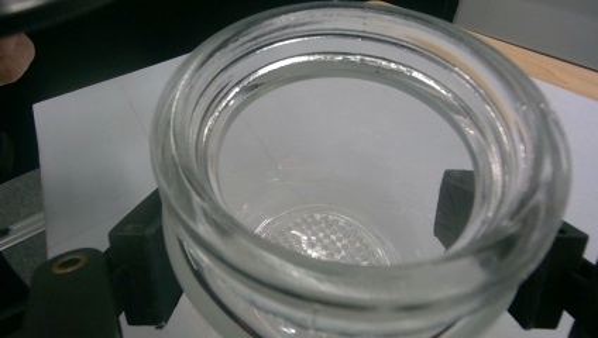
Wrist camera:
Out of point (76, 114) and point (562, 275), which is closer in? Point (562, 275).
Point (79, 145) closer than 20 cm to the lens? (Y/N) N.
Which has the lower depth value, point (552, 86) or point (134, 99)? Point (552, 86).
Taking depth into account, what's the distance between point (134, 99) and point (562, 275)? A rough figure will do. 43 cm.
Depth to point (86, 123), please. A rough figure will do. 36 cm.
In this picture, how far from the camera is point (143, 157)? A rough figure will do. 31 cm.
If you measured straight from point (76, 114) to point (86, 123) with a ruler, what would you get? A rough figure will do. 3 cm.
